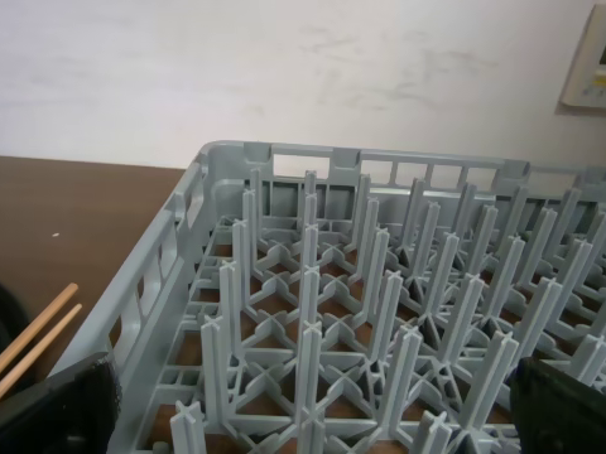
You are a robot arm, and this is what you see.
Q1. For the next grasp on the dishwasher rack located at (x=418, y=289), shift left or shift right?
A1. right

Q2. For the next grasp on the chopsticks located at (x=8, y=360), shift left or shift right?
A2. left

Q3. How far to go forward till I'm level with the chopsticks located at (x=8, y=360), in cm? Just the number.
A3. 13.2

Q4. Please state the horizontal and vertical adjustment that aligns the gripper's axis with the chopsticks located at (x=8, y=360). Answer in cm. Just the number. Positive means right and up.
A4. [-20.0, -11.9]

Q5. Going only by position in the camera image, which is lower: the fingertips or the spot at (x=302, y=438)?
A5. the spot at (x=302, y=438)

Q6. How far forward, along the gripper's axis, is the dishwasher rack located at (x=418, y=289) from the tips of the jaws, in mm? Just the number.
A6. 250

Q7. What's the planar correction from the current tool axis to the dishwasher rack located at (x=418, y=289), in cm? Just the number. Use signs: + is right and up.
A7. [9.5, -14.0]

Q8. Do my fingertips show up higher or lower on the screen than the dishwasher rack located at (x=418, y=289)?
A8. lower

